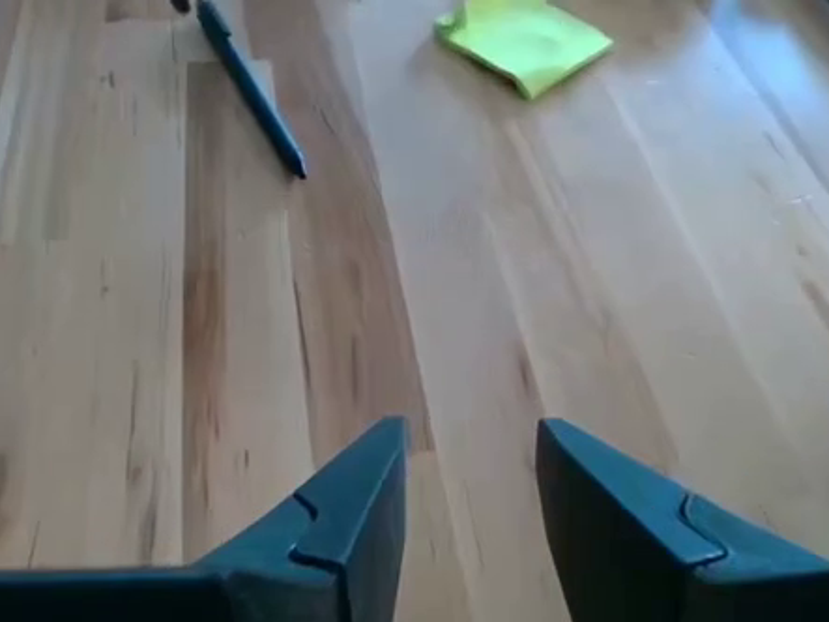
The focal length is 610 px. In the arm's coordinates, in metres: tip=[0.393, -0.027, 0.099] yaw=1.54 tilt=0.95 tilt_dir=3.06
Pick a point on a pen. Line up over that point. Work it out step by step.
Pen: pixel (253, 85)
Spot straight below the gripper: (436, 575)
Error right in the picture ≈ -0.091 m
Error up in the picture ≈ 0.229 m
Picture right, in the arm's axes = (cos(yaw), sin(yaw)) = (cos(1.54), sin(1.54)) = (0.031, 1.000)
Picture up, in the arm's axes = (-sin(yaw), cos(yaw)) = (-1.000, 0.031)
Move = error right × picture right + error up × picture up = -0.091 × (0.031, 1.000) + 0.229 × (-1.000, 0.031) = (-0.232, -0.084) m
Goal = tip + move = (0.393, -0.027) + (-0.232, -0.084) = (0.161, -0.111) m
Length of the move = √((-0.232)² + (-0.084)²) = 0.247 m
Lined up already (within 0.02 m)? 0.247 ≥ 0.02, so no
